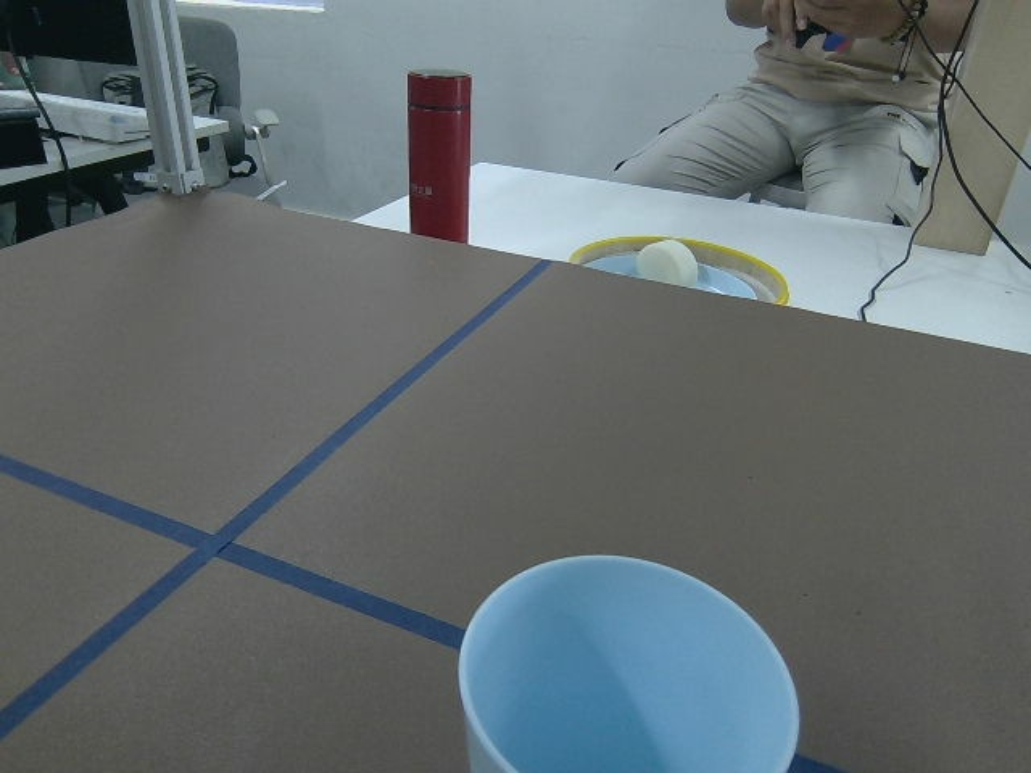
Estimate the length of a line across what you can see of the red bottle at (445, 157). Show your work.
Physical size ≈ 6.3 cm
Opposite edges: (408, 157), (469, 157)
Apparent size = 469 − 408 = 61 px
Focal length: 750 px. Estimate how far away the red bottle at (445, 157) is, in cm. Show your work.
Distance = focal length × physical size ÷ apparent size = 750 × 6.3 ÷ 61 = 77.5 cm
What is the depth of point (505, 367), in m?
0.48
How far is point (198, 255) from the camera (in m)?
0.62
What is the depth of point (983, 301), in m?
0.89
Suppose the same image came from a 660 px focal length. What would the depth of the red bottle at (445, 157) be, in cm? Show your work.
Distance = focal length × physical size ÷ apparent size = 660 × 6.3 ÷ 61 = 68.2 cm
